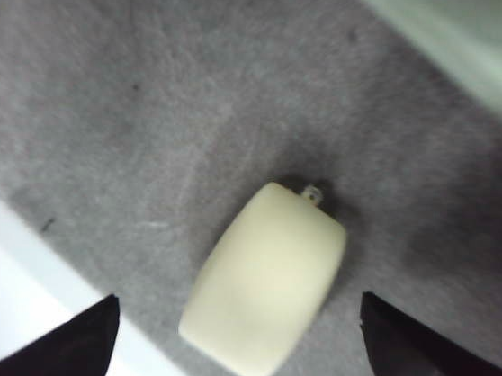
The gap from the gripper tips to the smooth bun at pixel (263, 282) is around 0.5 inches.
